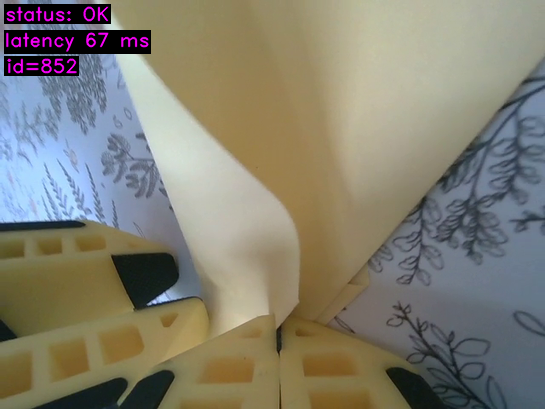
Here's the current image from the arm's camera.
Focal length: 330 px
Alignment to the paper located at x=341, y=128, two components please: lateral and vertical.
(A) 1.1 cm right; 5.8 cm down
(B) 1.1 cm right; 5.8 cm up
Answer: B
